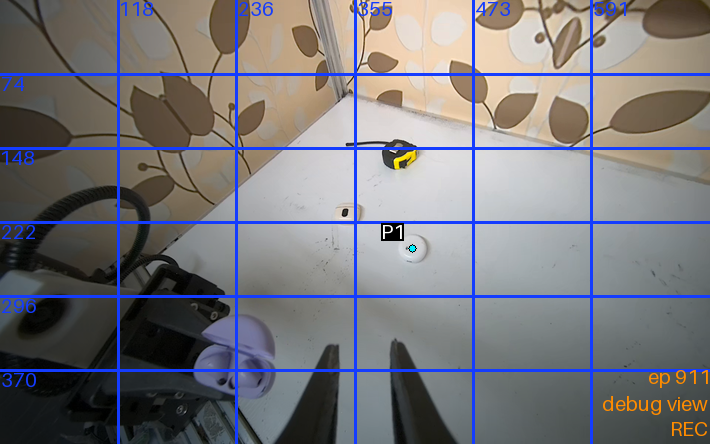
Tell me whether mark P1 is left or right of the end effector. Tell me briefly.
My answer: right.
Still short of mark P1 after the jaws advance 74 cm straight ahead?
No
